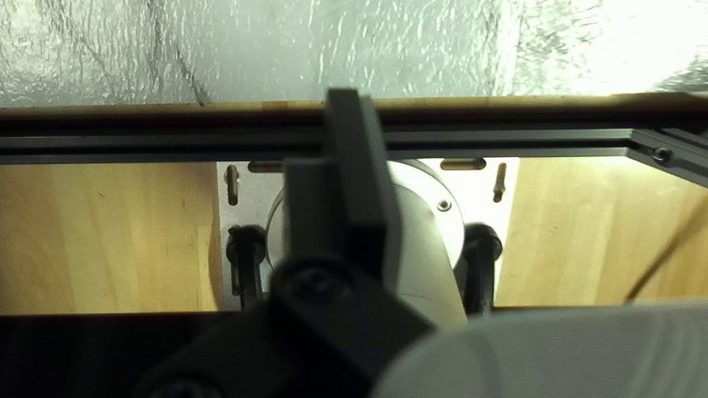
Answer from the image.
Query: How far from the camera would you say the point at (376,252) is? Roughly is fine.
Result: About 12 cm
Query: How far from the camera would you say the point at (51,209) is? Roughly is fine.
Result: About 53 cm
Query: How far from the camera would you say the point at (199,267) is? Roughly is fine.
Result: About 57 cm
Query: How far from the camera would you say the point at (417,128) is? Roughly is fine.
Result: About 50 cm
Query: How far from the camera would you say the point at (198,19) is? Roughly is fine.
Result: About 46 cm
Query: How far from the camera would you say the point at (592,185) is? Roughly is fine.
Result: About 55 cm
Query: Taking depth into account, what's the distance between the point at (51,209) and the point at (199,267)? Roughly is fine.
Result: About 10 cm
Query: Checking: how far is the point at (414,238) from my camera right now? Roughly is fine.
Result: About 48 cm
